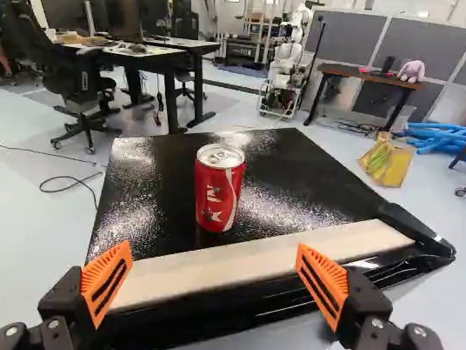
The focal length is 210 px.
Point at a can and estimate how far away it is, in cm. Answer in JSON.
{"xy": [220, 189], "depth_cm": 24.1}
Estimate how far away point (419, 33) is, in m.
2.198
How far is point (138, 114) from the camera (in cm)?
269.6
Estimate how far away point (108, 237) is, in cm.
27.0
